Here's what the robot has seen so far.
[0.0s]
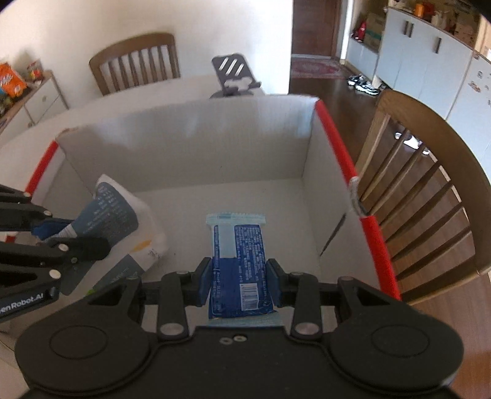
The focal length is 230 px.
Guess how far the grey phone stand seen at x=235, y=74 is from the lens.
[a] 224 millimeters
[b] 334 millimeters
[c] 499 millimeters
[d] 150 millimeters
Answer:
b
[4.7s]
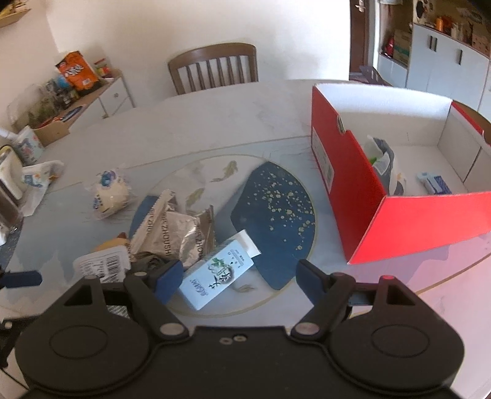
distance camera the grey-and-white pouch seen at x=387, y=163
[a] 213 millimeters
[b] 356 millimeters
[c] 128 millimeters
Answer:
a
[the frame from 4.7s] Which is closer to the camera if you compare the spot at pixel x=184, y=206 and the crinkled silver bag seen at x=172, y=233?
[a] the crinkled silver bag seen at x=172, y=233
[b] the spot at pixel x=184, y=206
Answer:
a
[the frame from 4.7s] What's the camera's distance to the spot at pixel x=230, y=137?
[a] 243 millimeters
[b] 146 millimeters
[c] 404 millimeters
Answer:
c
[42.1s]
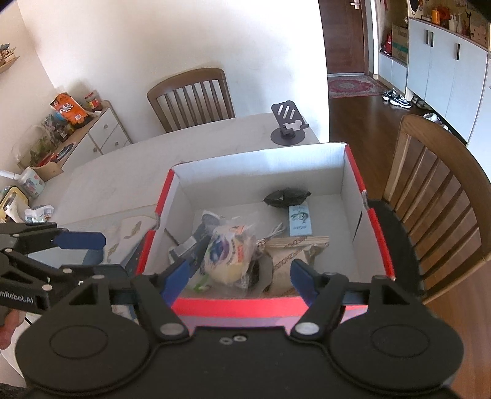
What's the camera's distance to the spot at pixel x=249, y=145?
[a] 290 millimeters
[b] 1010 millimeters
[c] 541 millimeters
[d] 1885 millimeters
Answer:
c
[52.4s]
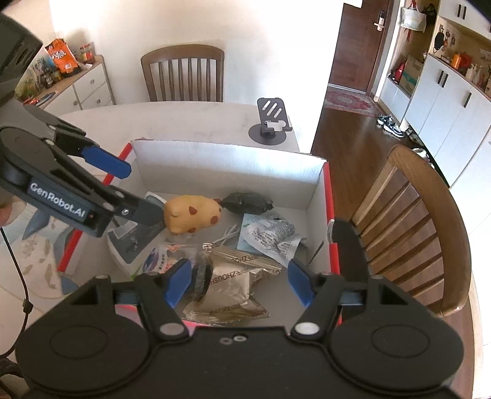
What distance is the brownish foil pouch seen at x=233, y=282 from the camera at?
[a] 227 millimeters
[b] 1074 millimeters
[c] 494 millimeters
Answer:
a
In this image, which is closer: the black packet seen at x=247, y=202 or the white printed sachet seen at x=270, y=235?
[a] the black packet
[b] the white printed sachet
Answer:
b
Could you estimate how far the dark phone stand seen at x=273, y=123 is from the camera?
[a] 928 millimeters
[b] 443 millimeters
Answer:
b
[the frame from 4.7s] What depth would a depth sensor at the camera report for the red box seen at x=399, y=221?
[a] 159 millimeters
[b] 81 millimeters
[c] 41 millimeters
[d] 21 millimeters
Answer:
a
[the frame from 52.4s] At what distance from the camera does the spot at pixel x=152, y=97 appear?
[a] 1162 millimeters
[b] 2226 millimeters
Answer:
a
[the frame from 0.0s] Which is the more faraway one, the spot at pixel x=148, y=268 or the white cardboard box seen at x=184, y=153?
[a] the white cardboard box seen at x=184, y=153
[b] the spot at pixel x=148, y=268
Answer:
a
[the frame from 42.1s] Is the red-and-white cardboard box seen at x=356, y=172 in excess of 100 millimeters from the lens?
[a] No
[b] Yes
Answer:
b
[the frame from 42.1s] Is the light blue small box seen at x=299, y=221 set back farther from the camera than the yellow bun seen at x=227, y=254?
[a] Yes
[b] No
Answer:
a
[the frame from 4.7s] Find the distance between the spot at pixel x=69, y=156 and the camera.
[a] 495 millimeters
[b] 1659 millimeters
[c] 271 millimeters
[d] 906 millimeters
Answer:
a
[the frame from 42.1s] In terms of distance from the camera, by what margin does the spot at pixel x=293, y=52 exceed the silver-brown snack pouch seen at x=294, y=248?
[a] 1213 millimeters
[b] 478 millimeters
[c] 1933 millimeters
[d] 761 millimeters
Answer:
d
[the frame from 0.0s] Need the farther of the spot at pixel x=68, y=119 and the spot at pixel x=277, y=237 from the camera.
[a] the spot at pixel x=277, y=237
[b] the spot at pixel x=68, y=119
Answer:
b
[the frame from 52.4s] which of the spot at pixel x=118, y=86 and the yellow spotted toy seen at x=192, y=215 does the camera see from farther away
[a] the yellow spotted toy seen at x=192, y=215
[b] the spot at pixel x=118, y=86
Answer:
b
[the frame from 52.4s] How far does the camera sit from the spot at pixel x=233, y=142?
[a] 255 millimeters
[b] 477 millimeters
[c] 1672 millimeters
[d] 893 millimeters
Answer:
b
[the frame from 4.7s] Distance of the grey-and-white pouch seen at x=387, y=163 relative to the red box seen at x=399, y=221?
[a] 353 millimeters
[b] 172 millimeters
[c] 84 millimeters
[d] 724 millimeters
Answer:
c
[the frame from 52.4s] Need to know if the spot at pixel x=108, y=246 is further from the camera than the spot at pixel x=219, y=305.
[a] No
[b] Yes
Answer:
b
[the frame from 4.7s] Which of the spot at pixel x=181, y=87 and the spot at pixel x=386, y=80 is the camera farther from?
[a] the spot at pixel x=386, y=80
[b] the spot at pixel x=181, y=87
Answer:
a
